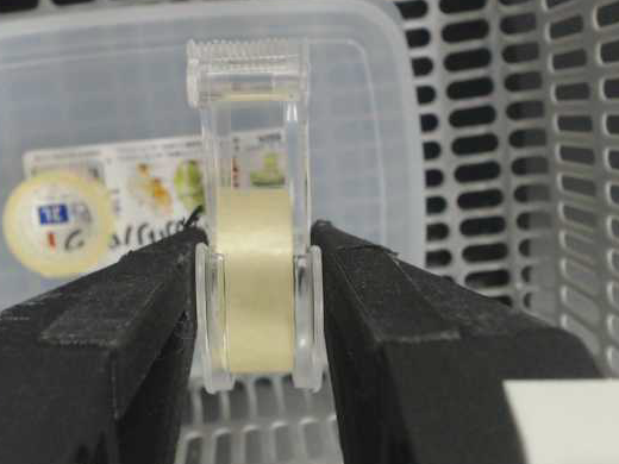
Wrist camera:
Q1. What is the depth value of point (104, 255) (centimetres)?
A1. 31.1 cm.

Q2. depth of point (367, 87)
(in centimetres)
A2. 31.4 cm.

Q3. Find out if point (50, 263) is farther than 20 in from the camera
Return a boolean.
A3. False

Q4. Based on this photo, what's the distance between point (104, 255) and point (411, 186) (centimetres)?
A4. 13.2 cm.

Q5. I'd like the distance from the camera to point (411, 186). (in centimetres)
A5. 32.2 cm.

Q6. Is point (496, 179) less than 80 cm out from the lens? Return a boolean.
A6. True

